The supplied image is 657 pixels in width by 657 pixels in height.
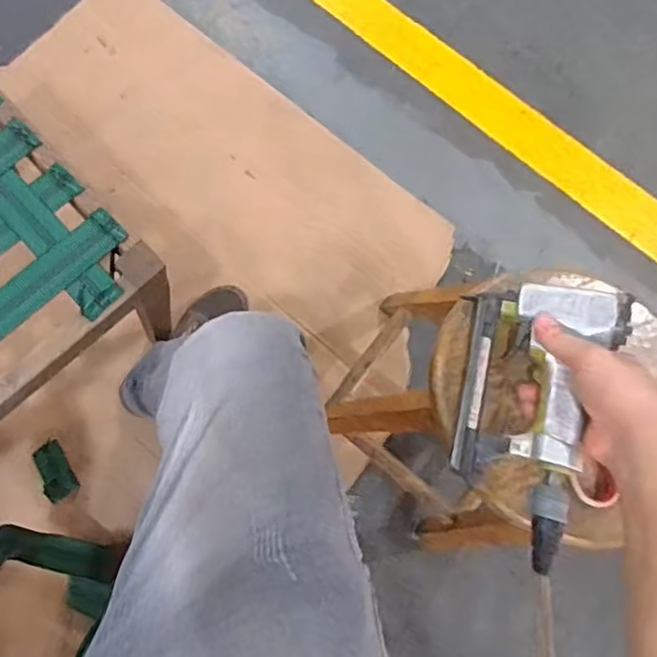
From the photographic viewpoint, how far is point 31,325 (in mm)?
567

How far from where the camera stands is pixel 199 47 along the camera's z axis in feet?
3.632

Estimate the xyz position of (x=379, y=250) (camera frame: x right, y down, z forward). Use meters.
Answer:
(0.082, -0.147, 1.146)

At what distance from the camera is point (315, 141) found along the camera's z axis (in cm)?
114.5

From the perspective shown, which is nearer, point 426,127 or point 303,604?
point 303,604

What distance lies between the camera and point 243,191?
3.632ft

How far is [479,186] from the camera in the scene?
127.4 centimetres

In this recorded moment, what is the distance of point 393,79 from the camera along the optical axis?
4.093 ft

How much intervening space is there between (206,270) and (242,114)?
31.2cm

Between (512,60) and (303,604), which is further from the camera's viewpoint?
(512,60)

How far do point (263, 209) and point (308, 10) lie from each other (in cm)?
46.7

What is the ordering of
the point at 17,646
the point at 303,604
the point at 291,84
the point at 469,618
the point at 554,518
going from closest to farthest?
the point at 303,604
the point at 554,518
the point at 17,646
the point at 469,618
the point at 291,84

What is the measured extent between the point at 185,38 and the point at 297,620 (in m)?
1.050

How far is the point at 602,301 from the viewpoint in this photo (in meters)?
0.626

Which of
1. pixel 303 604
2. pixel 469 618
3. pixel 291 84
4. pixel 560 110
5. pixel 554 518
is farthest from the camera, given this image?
pixel 560 110

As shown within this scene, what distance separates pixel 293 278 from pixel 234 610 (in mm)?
734

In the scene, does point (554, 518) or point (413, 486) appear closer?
point (554, 518)

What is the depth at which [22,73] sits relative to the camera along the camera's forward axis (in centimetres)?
103.5

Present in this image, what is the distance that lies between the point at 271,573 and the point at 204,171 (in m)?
0.807

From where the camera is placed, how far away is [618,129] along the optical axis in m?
1.333

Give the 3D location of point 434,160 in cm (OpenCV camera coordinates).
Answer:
(20.1, -34.3, 126.3)

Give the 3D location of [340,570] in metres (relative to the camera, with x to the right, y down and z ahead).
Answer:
(0.002, 0.171, 0.471)

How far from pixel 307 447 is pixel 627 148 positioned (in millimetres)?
1106
